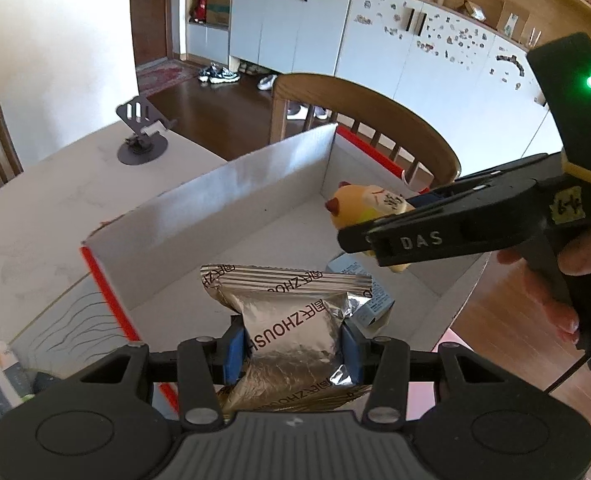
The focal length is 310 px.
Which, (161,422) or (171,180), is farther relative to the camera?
(171,180)

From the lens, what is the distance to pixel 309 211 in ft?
1.261

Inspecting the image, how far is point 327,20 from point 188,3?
148.2cm

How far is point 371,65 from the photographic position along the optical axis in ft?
5.256

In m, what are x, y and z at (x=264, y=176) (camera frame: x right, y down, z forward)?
(-0.031, -0.062, 0.300)

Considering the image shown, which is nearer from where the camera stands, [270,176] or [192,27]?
[270,176]

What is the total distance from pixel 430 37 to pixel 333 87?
1176mm

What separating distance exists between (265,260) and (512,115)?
5.319 ft

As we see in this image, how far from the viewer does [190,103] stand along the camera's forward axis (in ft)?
6.547

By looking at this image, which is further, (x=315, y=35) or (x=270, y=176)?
(x=315, y=35)

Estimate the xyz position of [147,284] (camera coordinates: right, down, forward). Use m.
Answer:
(-0.140, 0.041, 0.268)

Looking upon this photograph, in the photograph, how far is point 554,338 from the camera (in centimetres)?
118.9

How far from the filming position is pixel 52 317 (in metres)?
0.249

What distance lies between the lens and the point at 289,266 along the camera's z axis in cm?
33.2

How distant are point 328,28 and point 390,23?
410 mm

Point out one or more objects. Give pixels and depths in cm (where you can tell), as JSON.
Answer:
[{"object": "silver snack bag", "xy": [292, 330], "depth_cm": 13.2}, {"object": "small blue carton", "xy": [373, 301]}]

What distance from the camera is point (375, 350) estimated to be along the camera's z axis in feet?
0.334

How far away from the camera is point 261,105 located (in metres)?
2.065
